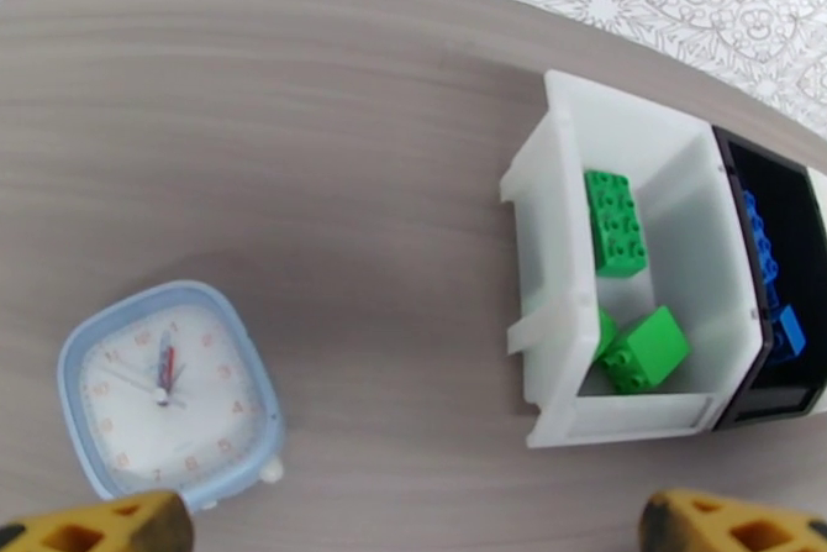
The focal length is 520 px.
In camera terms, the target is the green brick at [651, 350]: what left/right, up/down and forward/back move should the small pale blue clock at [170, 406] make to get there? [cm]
Right 22.7 cm, up 1.4 cm and forward 6.2 cm.
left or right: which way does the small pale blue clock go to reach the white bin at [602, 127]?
Right.
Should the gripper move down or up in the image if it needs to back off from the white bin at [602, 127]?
Down.
